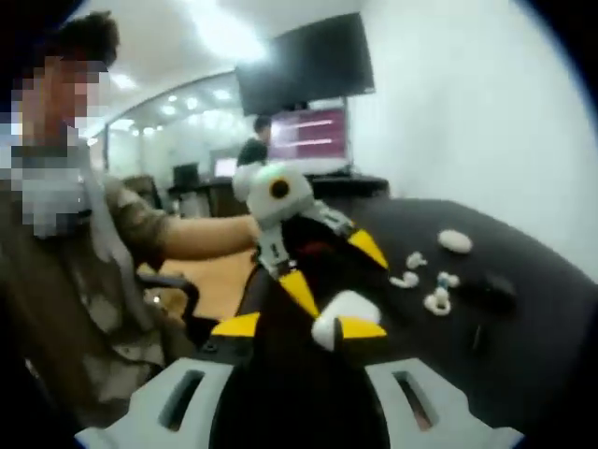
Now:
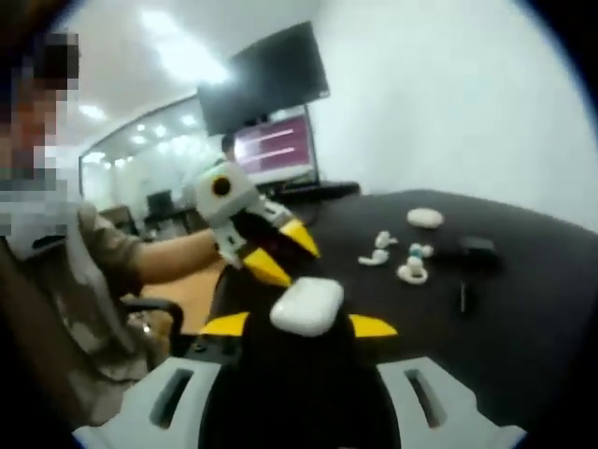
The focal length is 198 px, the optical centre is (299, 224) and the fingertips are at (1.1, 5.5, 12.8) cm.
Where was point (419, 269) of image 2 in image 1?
[444, 301]
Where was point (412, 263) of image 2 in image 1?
[439, 293]
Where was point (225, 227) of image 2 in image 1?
[272, 231]
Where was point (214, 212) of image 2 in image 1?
[267, 214]
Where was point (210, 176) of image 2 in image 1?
[270, 177]
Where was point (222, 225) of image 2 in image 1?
[270, 228]
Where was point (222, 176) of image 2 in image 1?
[282, 178]
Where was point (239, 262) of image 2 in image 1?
[276, 276]
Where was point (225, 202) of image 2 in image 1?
[280, 204]
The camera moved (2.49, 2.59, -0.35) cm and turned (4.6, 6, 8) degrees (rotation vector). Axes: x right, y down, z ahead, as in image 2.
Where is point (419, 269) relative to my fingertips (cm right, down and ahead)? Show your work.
Same point in image 1: (444, 301)
Lens distortion: too large to triangulate
Depth ≈ 15.5 cm
Right of the camera ≈ 11.0 cm
Down from the camera ≈ 4.2 cm
From the fingertips = (right, down, depth) - fingertips = (11.0, 4.2, 15.5) - (1.1, 5.5, 12.8) = (9.9, -1.3, 2.7) cm
Would the fingertips close on that exact spot? no
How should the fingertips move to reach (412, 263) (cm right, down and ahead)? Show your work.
Same point in image 1: (439, 293)
Lens distortion: too large to triangulate
Depth ≈ 16.1 cm
Right of the camera ≈ 10.6 cm
Down from the camera ≈ 3.6 cm
From the fingertips = (right, down, depth) - fingertips = (10.6, 3.6, 16.1) - (1.1, 5.5, 12.8) = (9.5, -1.9, 3.3) cm
Would the fingertips close on that exact spot? no
